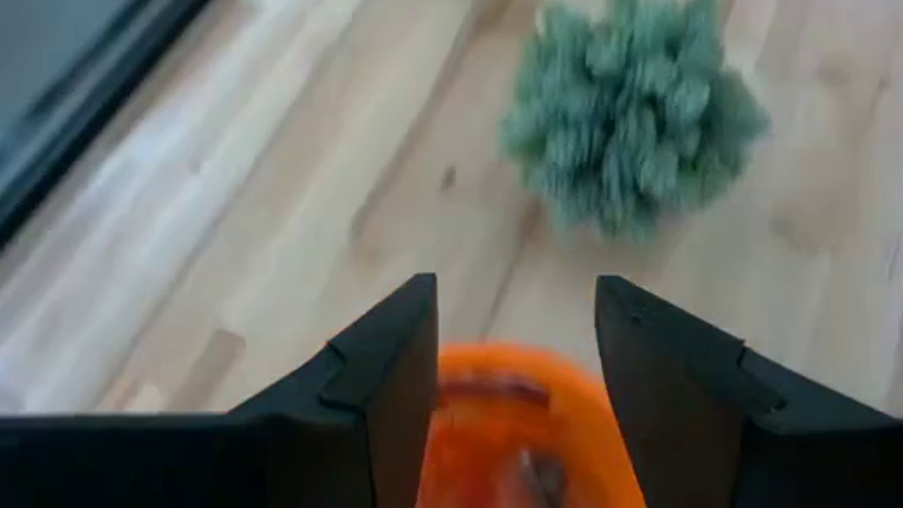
Query: Give me the fingertip distance to the round orange plastic bucket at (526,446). (Unit: cm)
Result: Around 22.3 cm
